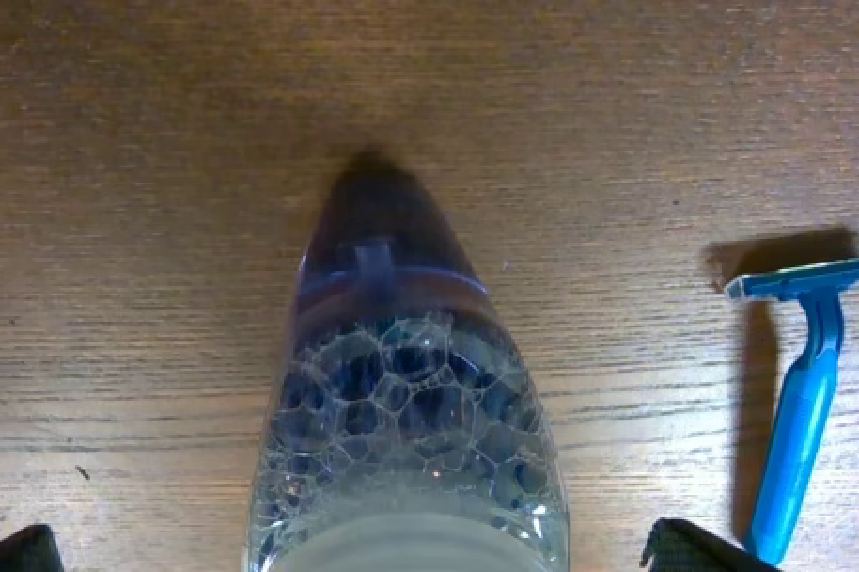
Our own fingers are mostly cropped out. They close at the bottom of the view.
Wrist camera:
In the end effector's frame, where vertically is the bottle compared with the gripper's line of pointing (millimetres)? Up by 23 millimeters
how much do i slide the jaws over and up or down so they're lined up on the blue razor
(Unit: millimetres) Right by 124 millimeters; up by 13 millimeters
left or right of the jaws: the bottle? Right
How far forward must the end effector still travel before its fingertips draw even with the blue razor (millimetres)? 86 millimeters
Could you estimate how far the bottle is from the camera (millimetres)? 78 millimeters
